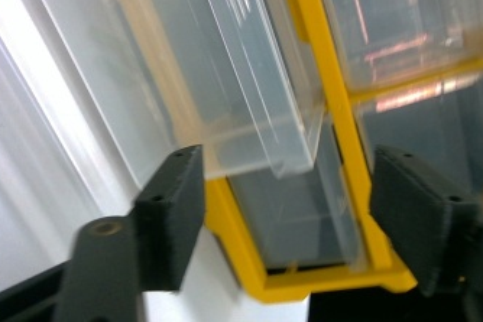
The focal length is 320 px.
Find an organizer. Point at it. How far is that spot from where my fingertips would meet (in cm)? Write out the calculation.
Where the fingertips would meet: pixel (286, 166), depth ≈ 11.2 cm
Organizer: pixel (175, 49), depth ≈ 19.4 cm
Ahead = object depth − fingertip depth = 19.4 − 11.2 = 8.2 cm
Right of the fingertips ≈ -6.2 cm
Down from the fingertips ≈ -6.8 cm
Distance = √(ahead² + right² + down²) = √(8.2² + (-6.2)² + (-6.8)²) = 12.3 cm
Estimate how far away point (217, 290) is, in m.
0.222
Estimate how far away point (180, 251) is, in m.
0.074
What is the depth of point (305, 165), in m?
0.108
